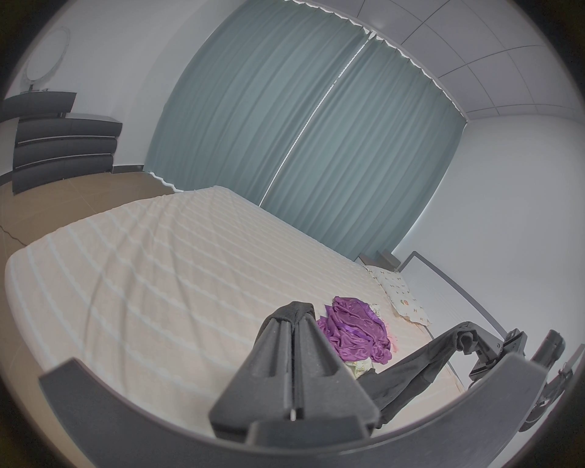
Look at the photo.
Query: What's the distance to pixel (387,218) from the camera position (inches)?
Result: About 66.0 inches.
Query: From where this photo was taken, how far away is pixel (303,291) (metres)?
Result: About 0.643 metres.
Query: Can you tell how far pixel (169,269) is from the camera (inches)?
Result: About 14.4 inches.
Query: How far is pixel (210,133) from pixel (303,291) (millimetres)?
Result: About 1766 millimetres.
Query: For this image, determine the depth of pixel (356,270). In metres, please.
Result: About 1.292 metres.
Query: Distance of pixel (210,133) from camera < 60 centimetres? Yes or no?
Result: No.
